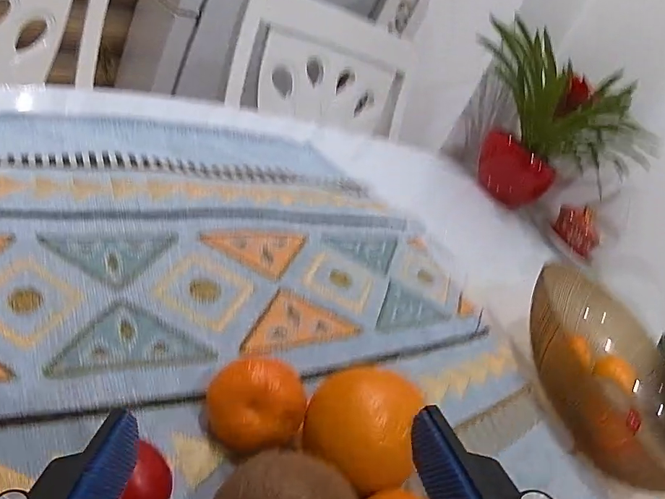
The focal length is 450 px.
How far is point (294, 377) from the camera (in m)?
0.19
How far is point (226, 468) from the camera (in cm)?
18.0
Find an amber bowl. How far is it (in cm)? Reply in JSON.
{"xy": [619, 363], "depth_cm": 34.6}
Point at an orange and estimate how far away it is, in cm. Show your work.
Position in the image: (254, 403)
Endpoints: (206, 412), (306, 397)
Size in pixels = √((306 − 206)² + (412 − 397)²) = 101 px
Physical size ≈ 4.2 cm
Depth = focal length × physical size ÷ size in pixels = 450 × 4.2 ÷ 101 = 18.7 cm
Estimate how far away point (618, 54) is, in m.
0.57
